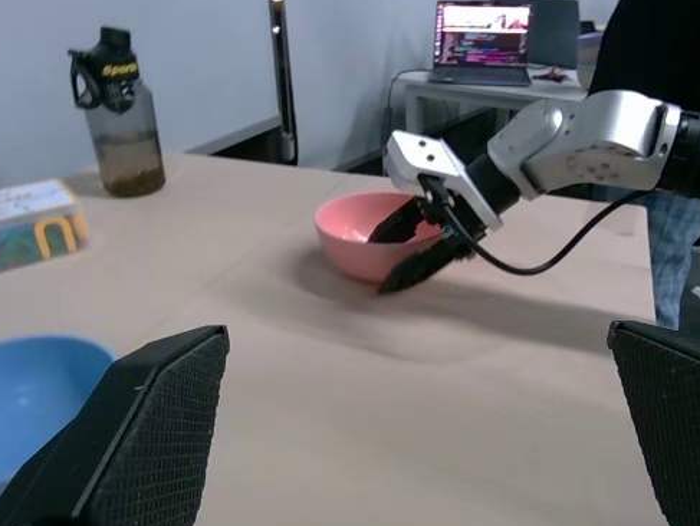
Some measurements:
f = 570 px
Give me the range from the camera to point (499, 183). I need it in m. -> 0.429 m
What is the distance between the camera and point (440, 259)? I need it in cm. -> 46.3 cm
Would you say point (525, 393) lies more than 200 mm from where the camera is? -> yes
